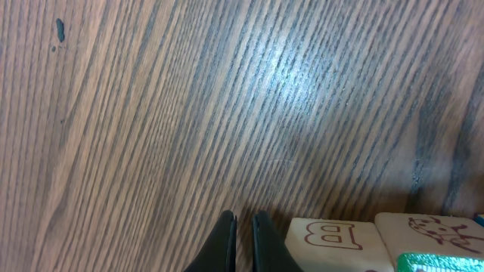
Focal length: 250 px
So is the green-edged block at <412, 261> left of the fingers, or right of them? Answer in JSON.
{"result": "right"}
